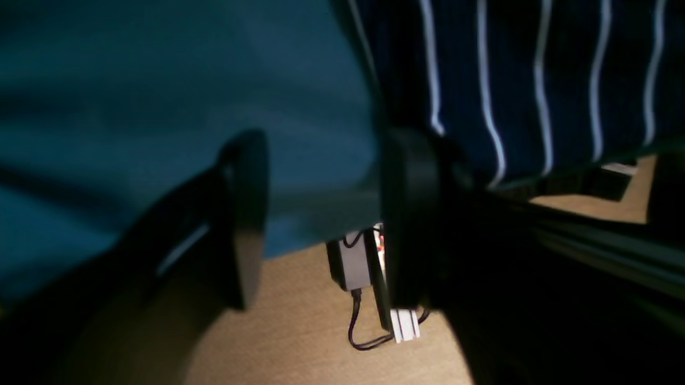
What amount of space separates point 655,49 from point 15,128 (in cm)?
27.3

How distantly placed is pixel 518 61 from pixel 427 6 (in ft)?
0.161

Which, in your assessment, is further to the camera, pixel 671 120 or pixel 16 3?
pixel 671 120

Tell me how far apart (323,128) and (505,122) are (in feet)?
0.268

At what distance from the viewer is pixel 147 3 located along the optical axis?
6.29 inches

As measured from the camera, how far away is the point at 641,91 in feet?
0.654

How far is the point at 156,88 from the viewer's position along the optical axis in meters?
0.163

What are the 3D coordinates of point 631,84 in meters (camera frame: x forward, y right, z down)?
(0.198, 0.135, -0.050)

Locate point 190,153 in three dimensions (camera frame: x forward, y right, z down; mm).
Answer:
(168, -61, -15)

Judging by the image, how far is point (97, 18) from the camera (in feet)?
0.515

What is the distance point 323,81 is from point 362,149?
1.28 inches

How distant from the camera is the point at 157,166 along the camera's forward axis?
0.166 meters

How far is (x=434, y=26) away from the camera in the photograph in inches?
6.95

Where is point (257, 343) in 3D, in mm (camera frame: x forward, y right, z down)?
(967, -196, 350)

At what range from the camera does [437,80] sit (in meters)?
0.180

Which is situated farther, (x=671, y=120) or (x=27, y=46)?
(x=671, y=120)

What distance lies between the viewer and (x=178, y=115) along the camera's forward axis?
0.166 m

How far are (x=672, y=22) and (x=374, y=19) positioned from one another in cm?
14.1

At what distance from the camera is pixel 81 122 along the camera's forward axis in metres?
0.160
